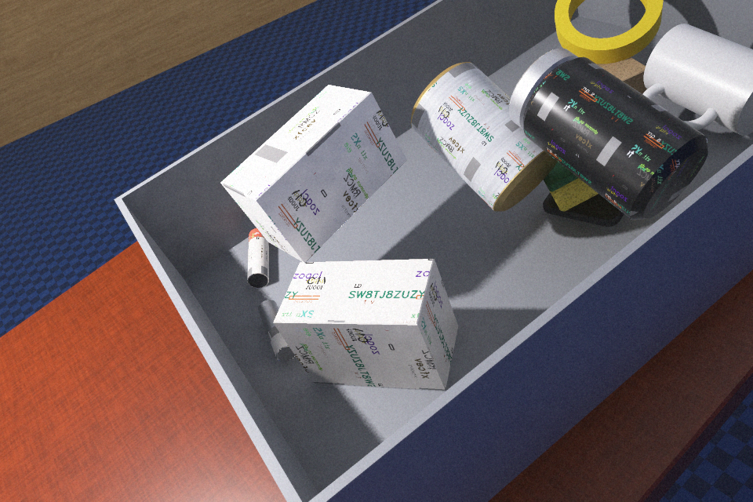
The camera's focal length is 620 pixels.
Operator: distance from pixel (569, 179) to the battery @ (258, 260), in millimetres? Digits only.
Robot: 303
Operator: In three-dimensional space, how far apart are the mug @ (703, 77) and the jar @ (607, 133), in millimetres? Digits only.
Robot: 211
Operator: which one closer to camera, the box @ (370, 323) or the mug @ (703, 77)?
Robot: box
